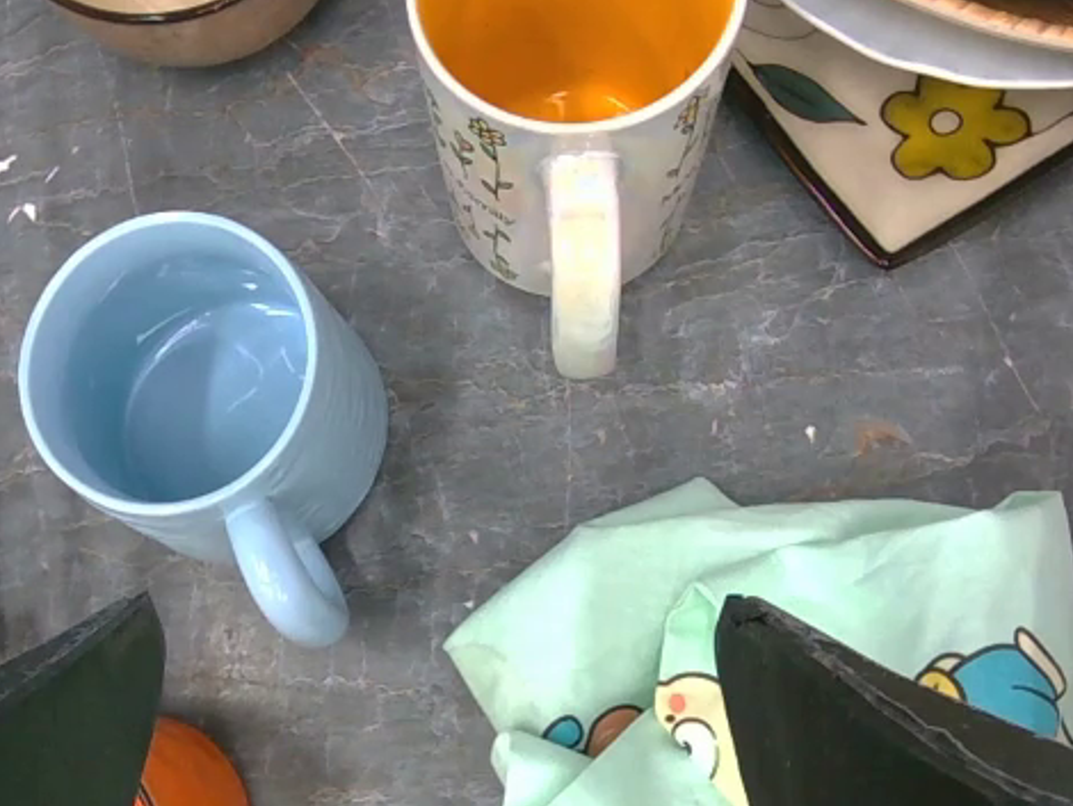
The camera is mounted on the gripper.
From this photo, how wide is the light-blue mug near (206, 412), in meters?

0.118 m

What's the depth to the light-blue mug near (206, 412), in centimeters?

36.3 cm

